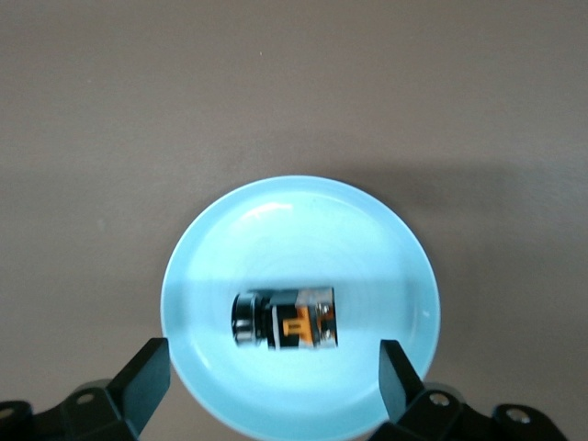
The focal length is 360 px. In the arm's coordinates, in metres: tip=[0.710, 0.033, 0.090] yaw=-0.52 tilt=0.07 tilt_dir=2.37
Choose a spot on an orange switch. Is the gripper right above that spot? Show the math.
Orange switch: pixel (288, 323)
Where the gripper would land: (286, 319)
Error right in the image ≈ 0.001 m
Error up in the image ≈ -0.003 m
Image right, in the arm's axes = (cos(yaw), sin(yaw)) = (cos(-0.52), sin(-0.52)) = (0.868, -0.497)
Image up, in the arm's axes = (-sin(yaw), cos(yaw)) = (0.497, 0.868)
Move = error right * image right + error up * image up = 0.001 * (0.868, -0.497) + (-0.003) * (0.497, 0.868) = (-0.001, -0.003) m
Goal = tip + move = (0.710, 0.033) + (-0.001, -0.003) = (0.709, 0.030) m
Distance to move = sqrt((-0.001)^2 + (-0.003)^2) = 0.003 m
Lined up (within 0.02 m)? 0.003 < 0.02, so yes
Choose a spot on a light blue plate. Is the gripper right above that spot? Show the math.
Light blue plate: pixel (303, 220)
Where the gripper would land: (286, 319)
Error right in the image ≈ 0.010 m
Error up in the image ≈ 0.059 m
Image right, in the arm's axes = (cos(yaw), sin(yaw)) = (cos(-0.52), sin(-0.52)) = (0.868, -0.497)
Image up, in the arm's axes = (-sin(yaw), cos(yaw)) = (0.497, 0.868)
Move = error right * image right + error up * image up = 0.010 * (0.868, -0.497) + 0.059 * (0.497, 0.868) = (0.038, 0.046) m
Goal = tip + move = (0.710, 0.033) + (0.038, 0.046) = (0.748, 0.079) m
Distance to move = sqrt(0.038^2 + 0.046^2) = 0.060 m
Lined up (within 0.02 m)? 0.060 >= 0.02, so no
